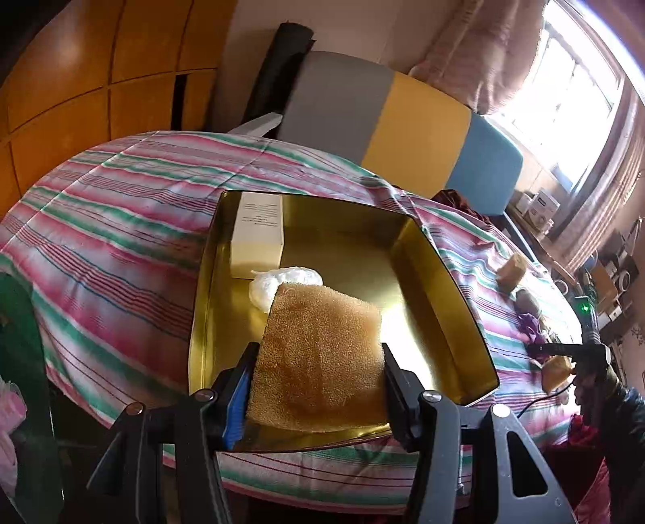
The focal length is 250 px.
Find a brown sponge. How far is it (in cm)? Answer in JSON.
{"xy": [322, 354], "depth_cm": 9.9}
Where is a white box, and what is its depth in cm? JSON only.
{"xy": [258, 237], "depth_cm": 22.7}
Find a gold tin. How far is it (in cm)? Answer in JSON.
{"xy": [443, 290], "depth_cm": 28.2}
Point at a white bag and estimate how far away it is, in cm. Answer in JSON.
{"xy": [265, 287], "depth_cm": 20.4}
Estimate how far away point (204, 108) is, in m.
0.945
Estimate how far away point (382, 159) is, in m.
0.901
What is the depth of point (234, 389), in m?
0.078
